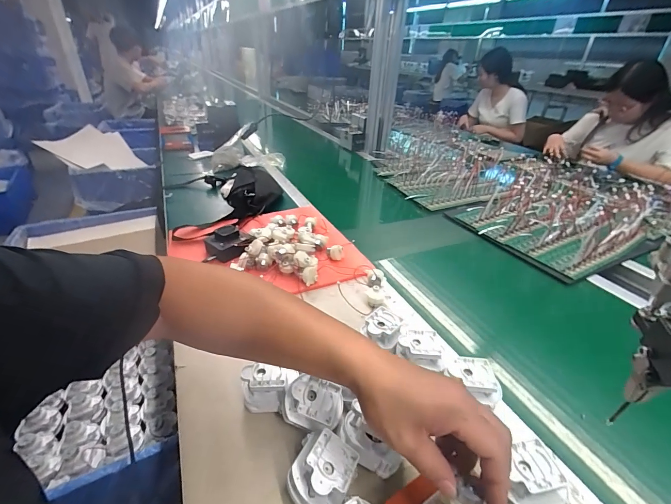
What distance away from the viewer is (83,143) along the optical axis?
65.51 inches

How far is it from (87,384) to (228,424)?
54.5 cm

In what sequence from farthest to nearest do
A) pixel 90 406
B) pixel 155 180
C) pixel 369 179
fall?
pixel 155 180 > pixel 369 179 > pixel 90 406

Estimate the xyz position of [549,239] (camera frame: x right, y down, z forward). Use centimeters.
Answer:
(50.5, -2.9, 76.2)

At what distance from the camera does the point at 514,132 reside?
7.369 feet

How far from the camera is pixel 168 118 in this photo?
5.459ft

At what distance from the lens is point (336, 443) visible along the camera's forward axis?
12.88 inches

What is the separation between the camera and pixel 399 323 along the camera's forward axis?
473 millimetres

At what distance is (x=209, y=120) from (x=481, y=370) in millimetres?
1408

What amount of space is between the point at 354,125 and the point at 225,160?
619 millimetres

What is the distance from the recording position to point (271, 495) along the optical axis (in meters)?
0.323

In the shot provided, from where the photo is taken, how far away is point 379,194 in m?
1.343

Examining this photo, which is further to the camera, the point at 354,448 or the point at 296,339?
the point at 354,448

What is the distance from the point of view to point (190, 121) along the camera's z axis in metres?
1.549

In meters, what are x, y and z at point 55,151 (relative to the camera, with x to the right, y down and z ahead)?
(-1.349, -0.484, 1.559)

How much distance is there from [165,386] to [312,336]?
0.583 metres

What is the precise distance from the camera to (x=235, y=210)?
2.813 feet

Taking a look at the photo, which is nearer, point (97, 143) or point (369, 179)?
point (369, 179)

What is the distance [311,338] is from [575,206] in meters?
0.904

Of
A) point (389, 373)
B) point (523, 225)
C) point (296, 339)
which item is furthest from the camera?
point (523, 225)

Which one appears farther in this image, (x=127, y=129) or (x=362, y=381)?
(x=127, y=129)

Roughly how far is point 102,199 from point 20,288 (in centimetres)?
173.2

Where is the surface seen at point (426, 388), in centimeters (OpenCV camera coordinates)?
(7.0, 10.6, 25.0)
